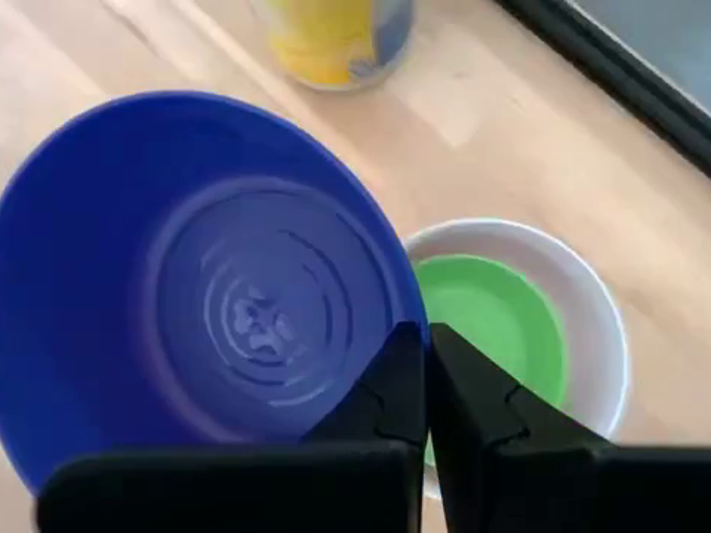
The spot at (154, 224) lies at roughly 149 mm from the camera.
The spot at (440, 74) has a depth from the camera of 338 mm.
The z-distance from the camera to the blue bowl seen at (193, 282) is 156 mm.
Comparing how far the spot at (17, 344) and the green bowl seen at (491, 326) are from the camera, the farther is the green bowl seen at (491, 326).
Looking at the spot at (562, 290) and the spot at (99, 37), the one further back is the spot at (99, 37).
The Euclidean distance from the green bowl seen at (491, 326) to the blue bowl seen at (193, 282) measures 190 mm.
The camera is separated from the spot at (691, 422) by 302 mm.
